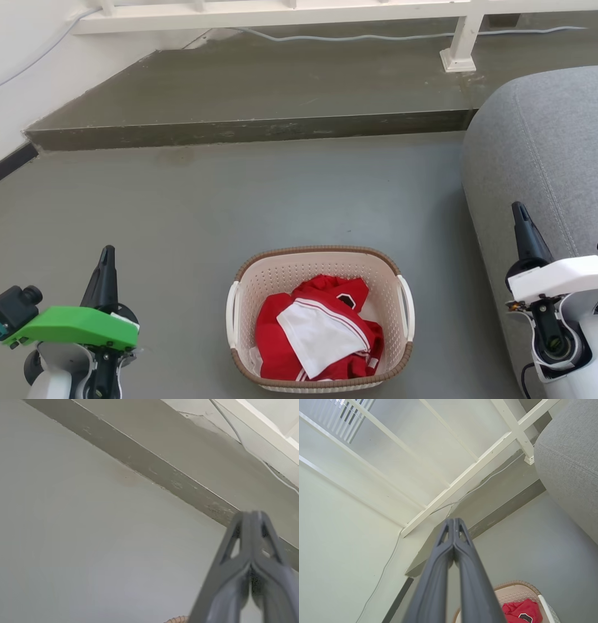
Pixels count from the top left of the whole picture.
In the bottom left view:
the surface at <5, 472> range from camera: 62.4 centimetres
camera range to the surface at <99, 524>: 63.9 centimetres
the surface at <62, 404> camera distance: 72.3 centimetres
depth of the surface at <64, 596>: 53.1 centimetres
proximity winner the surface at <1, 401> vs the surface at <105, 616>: The surface at <105, 616>
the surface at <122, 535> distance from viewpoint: 64.6 centimetres
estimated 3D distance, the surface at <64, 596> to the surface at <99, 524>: 15.9 centimetres
